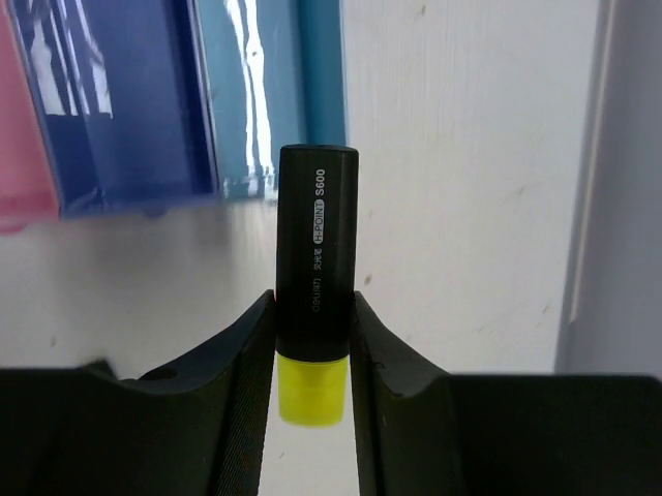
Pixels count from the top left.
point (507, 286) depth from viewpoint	38.4 cm.
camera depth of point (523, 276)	38.6 cm.
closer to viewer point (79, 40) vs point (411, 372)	Point (411, 372).
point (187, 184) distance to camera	26.9 cm.
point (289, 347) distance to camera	13.9 cm.
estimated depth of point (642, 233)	36.3 cm.
